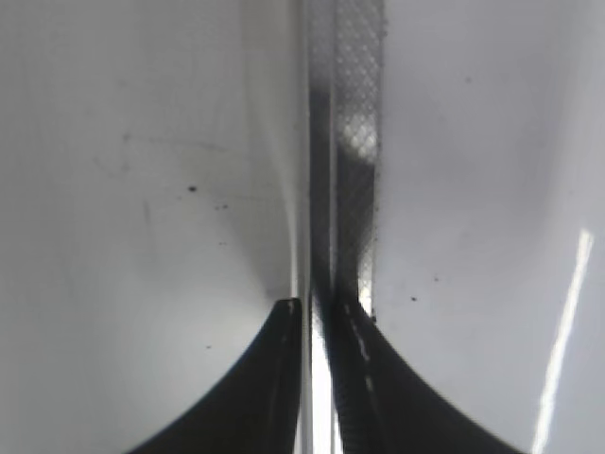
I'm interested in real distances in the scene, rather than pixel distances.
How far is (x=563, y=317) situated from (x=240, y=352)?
0.087 meters

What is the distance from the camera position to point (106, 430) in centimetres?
13.2

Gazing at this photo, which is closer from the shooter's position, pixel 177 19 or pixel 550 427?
pixel 177 19

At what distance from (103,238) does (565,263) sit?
0.381 ft

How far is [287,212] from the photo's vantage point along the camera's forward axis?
11.0 cm

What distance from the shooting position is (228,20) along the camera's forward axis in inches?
3.76

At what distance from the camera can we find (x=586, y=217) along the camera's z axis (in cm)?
11.8

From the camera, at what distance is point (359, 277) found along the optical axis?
0.376ft

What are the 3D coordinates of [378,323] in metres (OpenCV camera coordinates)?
(0.020, 0.029, 0.121)

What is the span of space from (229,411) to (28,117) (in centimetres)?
7.6

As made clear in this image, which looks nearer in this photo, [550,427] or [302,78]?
[302,78]

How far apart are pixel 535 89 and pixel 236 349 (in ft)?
0.320

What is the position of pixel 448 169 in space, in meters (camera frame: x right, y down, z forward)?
(0.033, -0.010, 0.107)

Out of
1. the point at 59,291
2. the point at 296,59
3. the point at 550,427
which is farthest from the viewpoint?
the point at 550,427

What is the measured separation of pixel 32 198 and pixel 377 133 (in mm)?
80

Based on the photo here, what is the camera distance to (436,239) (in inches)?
4.44

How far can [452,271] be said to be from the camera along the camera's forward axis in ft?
0.382

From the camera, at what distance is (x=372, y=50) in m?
0.097

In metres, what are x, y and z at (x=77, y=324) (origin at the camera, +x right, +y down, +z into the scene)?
(-0.058, 0.029, 0.120)

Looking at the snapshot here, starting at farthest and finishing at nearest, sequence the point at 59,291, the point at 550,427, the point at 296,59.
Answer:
1. the point at 550,427
2. the point at 59,291
3. the point at 296,59

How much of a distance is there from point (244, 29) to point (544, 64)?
0.214ft

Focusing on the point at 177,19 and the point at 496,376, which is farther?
the point at 496,376

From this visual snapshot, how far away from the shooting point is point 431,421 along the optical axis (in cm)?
6.8
